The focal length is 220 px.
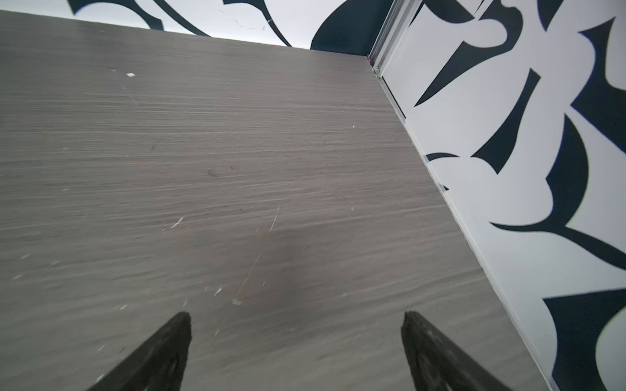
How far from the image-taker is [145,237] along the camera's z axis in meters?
0.197

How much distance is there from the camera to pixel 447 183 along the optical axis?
14.49 inches

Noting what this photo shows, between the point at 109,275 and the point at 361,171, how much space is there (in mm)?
280

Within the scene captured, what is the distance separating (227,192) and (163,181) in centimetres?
6.4

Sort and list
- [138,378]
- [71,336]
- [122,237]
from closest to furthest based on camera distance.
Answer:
[138,378]
[71,336]
[122,237]

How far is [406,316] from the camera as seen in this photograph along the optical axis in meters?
0.094

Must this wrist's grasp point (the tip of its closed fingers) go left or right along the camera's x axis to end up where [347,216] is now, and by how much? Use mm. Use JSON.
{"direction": "right", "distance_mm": 58}

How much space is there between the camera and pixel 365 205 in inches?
10.59

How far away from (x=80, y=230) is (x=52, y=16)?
356 mm

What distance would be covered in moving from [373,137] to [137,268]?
322 millimetres

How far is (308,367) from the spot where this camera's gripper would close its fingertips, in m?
0.114

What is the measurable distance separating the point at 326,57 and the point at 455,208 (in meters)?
0.337

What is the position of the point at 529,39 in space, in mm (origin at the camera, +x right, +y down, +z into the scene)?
(271, -175, 258)

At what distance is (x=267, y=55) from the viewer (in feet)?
1.225

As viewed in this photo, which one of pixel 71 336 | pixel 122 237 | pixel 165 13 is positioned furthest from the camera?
pixel 165 13

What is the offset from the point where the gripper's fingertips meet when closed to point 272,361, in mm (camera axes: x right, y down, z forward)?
(-19, 72, 79)

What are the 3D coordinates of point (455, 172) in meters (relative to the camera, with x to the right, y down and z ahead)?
(0.255, -0.039, 0.354)

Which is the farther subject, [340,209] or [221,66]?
[221,66]

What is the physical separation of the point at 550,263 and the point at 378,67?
42.8 cm

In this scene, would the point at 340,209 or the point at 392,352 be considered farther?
the point at 340,209

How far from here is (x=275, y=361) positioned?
17.4cm

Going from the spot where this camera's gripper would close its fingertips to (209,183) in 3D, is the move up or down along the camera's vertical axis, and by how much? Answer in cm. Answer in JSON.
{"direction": "up", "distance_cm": 6.4}

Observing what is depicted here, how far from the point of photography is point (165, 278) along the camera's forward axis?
0.185 meters

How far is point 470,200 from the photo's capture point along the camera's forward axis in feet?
1.097

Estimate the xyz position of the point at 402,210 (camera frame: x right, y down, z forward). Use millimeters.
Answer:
(132, 16, 277)

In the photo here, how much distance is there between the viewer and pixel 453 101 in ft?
1.142
